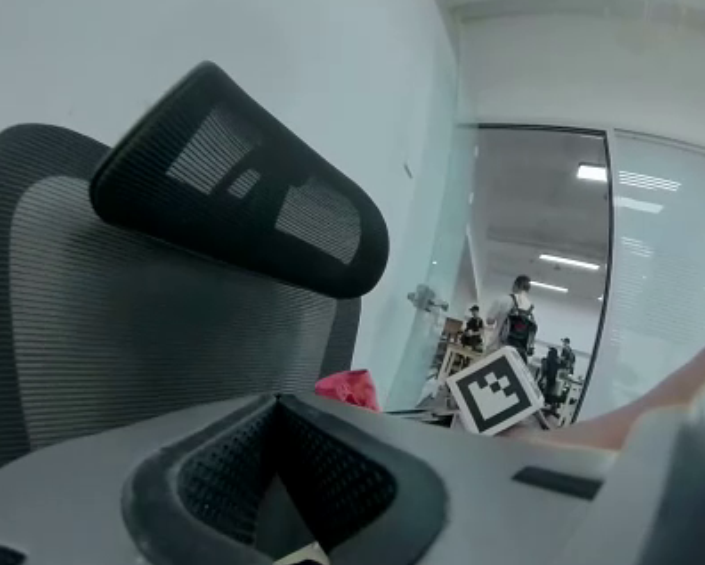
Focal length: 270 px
As far as I can tell, point (70, 125) is 14.4cm from the camera.
Depth-wise, of point (218, 113) and point (358, 56), the nearer is point (218, 113).
In camera coordinates, point (32, 376) has a depth of 10.2cm.
